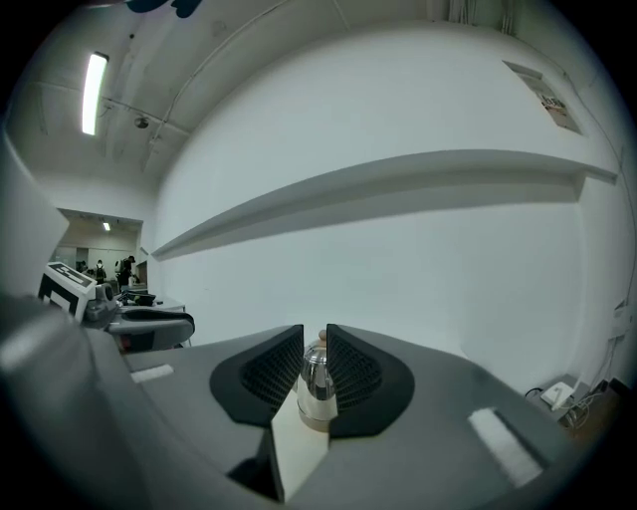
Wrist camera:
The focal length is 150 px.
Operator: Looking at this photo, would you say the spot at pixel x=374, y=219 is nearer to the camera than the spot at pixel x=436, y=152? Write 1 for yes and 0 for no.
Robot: 0
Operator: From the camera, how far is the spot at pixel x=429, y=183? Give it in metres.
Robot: 0.493 m
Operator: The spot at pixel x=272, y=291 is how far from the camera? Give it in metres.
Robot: 0.772 m
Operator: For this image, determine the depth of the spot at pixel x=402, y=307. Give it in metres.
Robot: 0.514 m
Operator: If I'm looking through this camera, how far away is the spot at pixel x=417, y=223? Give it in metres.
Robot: 0.511 m
